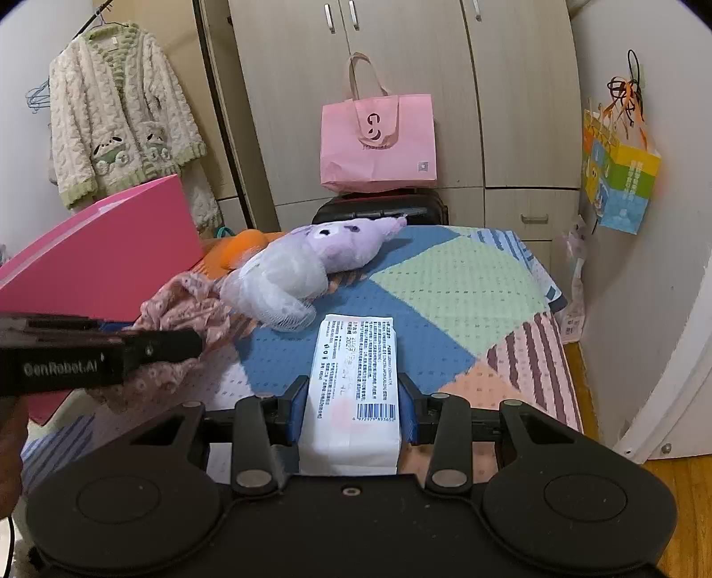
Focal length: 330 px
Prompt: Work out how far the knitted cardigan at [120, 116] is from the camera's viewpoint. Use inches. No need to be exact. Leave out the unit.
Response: 28

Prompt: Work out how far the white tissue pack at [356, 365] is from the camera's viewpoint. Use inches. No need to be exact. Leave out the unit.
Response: 6

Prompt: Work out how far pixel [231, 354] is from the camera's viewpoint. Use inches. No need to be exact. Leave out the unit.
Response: 8

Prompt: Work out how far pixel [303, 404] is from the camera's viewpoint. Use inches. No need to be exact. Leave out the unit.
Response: 5

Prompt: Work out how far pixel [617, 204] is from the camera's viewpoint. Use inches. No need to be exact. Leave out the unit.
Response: 19

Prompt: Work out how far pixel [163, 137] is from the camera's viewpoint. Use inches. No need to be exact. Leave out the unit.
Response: 36

